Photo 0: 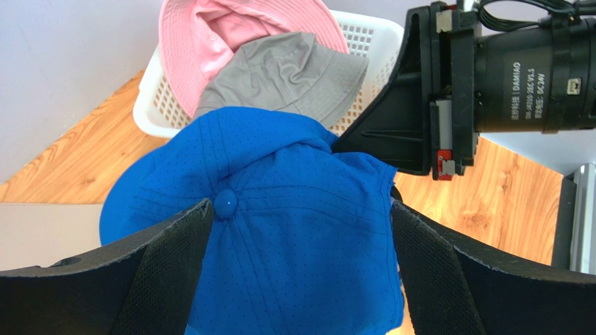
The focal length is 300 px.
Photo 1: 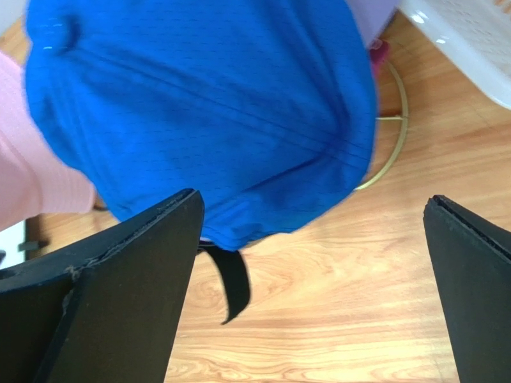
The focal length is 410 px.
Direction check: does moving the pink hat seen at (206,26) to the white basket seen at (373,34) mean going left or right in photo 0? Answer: right
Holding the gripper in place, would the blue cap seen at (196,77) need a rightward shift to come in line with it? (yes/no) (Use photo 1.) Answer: yes
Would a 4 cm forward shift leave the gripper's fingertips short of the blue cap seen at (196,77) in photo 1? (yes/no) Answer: yes
